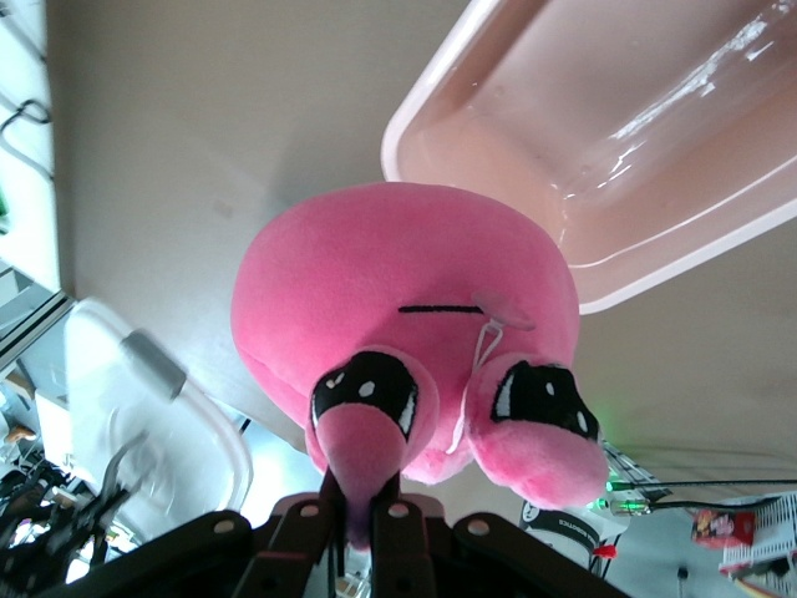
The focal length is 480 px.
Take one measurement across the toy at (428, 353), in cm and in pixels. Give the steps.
Actual size ≈ 13.2 cm
Endpoints: (261, 384), (577, 326)
Apparent size = √((577 - 261)² + (384 - 326)²) = 321 px
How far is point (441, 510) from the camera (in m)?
0.128
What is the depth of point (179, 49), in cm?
55.5
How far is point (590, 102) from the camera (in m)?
0.431
